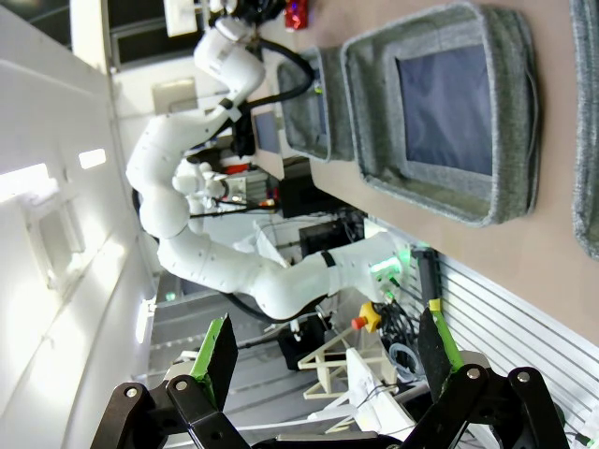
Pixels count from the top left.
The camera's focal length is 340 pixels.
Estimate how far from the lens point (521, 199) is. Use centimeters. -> Looks like 29 centimeters.
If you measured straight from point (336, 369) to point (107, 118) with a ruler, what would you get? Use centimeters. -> Straight line: 465 centimeters.
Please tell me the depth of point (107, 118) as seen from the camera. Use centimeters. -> I'd estimate 441 centimeters.
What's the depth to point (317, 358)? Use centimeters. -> Close to 233 centimeters.
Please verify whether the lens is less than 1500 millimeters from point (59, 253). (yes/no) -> no
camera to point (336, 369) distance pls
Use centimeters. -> Close to 251 centimeters.
